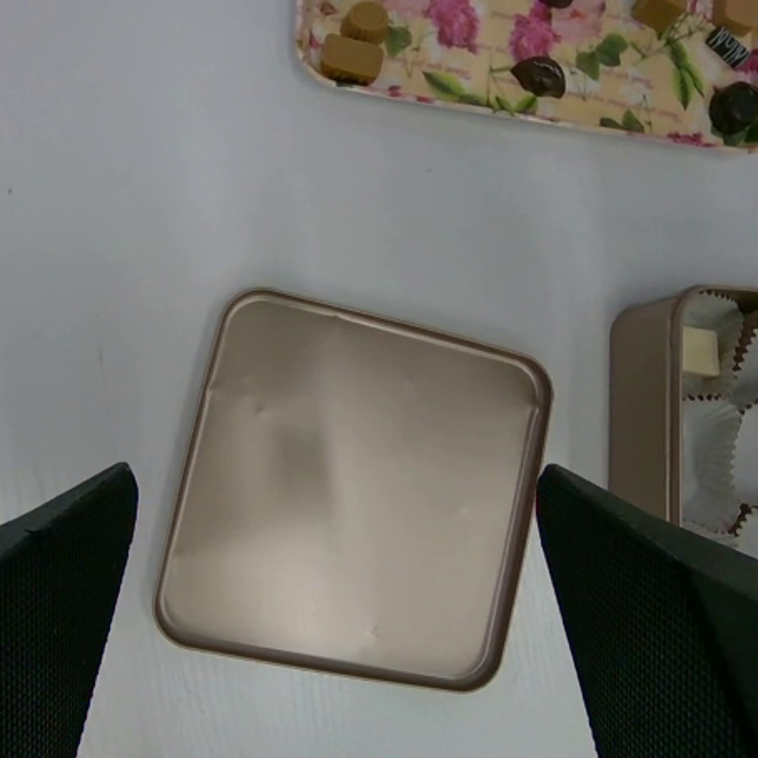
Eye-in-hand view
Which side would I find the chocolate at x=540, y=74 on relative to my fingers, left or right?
right
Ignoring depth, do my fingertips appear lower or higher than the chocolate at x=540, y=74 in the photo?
lower
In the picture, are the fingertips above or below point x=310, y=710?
above
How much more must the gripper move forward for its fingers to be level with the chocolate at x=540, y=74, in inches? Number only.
11.8
